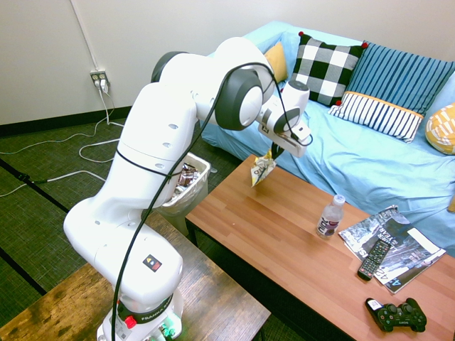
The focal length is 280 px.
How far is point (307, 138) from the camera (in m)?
0.960
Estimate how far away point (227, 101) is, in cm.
44.5
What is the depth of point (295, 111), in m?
0.832
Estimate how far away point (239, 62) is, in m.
0.519
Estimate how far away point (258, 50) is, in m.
0.534
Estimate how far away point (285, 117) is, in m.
0.813
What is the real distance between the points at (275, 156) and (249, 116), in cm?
64.9
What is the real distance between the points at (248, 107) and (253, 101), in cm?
1.3
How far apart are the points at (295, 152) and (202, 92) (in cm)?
60.0
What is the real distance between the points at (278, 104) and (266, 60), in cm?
27.4
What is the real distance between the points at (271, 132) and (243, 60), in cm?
52.7
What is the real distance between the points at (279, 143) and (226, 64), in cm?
58.0
